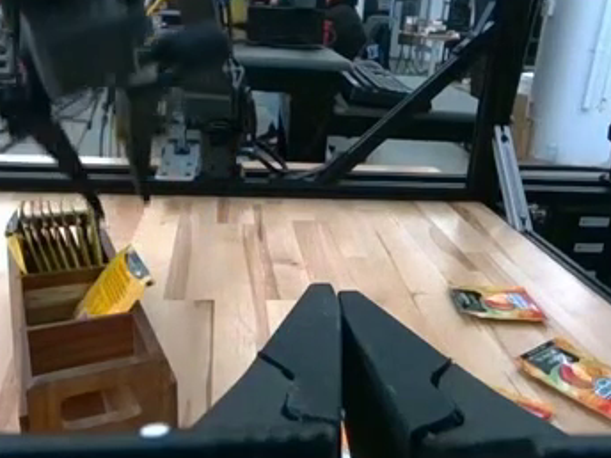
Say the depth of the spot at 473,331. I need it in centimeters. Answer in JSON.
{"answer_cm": 54.9}

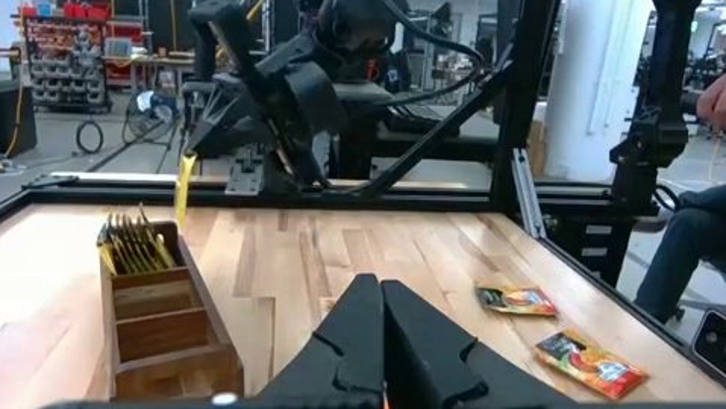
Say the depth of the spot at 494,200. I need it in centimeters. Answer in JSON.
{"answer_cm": 98.6}

